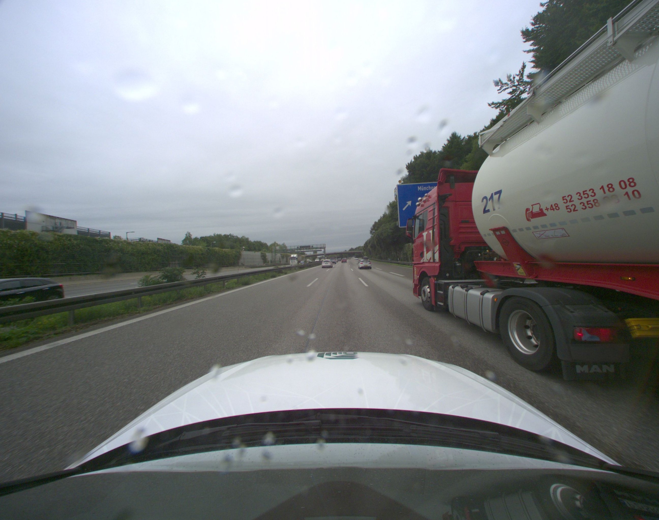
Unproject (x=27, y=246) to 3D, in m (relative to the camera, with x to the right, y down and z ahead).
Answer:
(-17.33, -0.65, 13.92)

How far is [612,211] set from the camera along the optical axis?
241 cm

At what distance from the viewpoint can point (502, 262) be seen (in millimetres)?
4497

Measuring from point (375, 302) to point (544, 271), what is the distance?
5369mm

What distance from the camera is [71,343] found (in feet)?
15.5

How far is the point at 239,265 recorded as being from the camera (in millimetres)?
64985

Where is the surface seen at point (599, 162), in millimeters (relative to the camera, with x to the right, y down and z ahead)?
(2562, -913, 2379)

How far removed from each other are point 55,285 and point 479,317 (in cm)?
1789

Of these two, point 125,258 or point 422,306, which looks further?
point 125,258

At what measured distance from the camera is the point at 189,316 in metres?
6.87

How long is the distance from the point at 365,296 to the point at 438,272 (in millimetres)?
4098

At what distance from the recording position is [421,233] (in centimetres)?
760

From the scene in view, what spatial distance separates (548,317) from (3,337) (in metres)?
9.43

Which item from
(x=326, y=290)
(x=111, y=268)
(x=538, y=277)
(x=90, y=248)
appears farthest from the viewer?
(x=111, y=268)

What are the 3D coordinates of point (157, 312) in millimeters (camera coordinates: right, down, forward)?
(-5427, 1631, 7561)

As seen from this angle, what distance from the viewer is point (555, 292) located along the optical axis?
4.21 metres

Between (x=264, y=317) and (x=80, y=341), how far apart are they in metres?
3.58

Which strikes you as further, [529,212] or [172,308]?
[172,308]

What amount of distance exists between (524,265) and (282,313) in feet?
18.9

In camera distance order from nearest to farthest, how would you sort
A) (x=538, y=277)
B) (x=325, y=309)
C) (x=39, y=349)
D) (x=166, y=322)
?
(x=538, y=277), (x=39, y=349), (x=166, y=322), (x=325, y=309)

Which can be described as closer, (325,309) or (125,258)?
(325,309)

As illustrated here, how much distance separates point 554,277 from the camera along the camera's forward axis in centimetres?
352

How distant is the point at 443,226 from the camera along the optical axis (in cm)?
600
